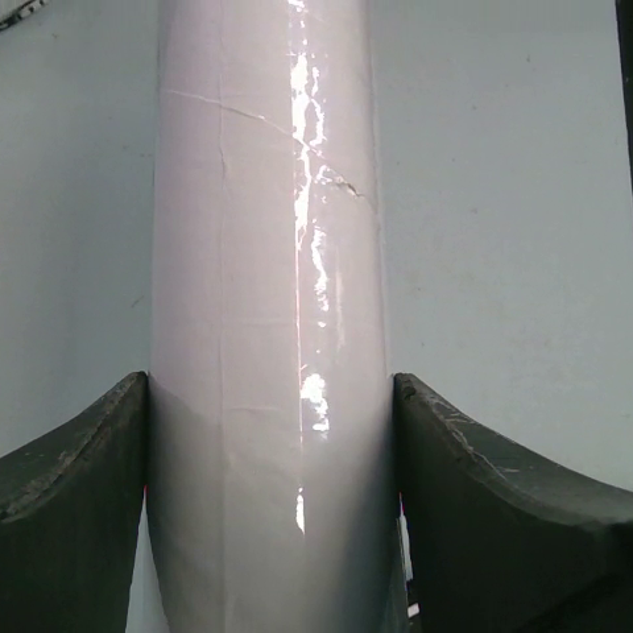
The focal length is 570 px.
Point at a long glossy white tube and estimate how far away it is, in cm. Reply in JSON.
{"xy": [272, 497], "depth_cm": 11.0}
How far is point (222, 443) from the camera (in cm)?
11.4
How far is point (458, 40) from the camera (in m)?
0.377
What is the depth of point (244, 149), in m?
0.126
